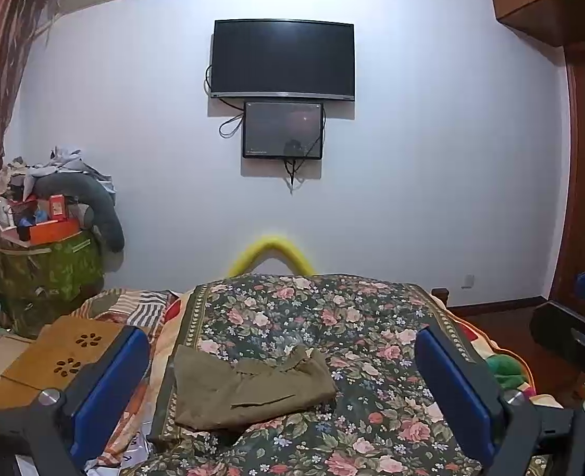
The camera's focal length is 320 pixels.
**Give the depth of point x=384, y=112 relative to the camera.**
1587 mm

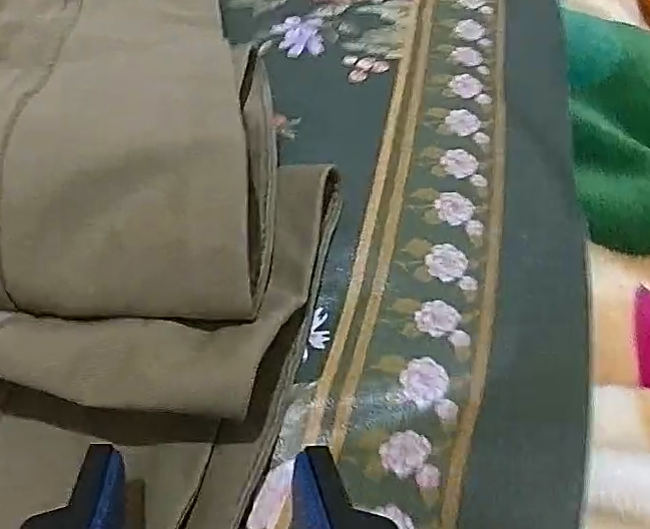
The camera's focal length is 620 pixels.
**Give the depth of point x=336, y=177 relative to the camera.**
179 mm

